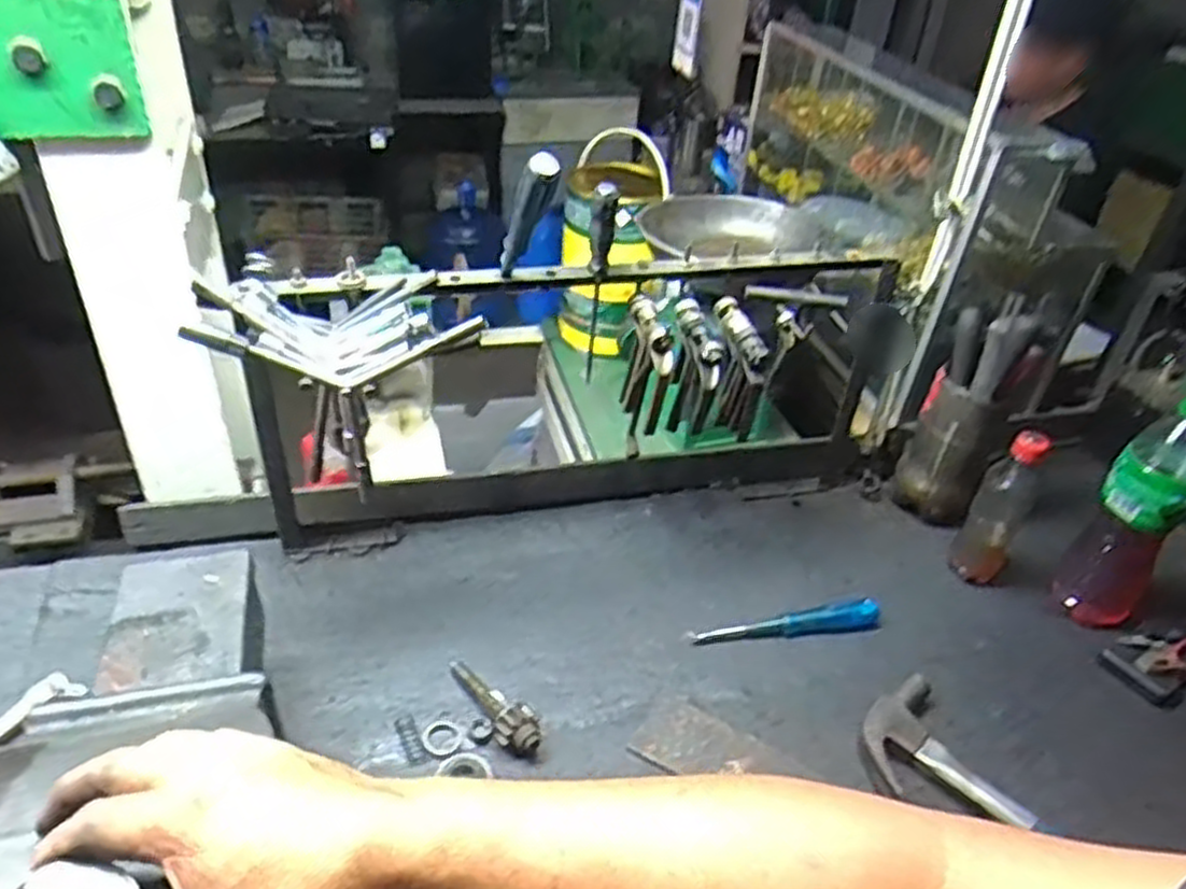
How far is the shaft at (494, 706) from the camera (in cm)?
78.1
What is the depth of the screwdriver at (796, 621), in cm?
87.2
